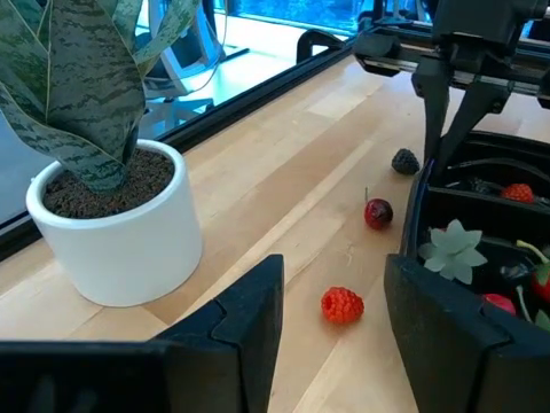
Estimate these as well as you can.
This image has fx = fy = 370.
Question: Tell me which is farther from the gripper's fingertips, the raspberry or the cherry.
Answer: cherry

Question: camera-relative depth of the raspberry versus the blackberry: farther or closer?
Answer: closer

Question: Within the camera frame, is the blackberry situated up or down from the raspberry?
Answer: up

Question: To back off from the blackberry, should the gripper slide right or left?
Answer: left

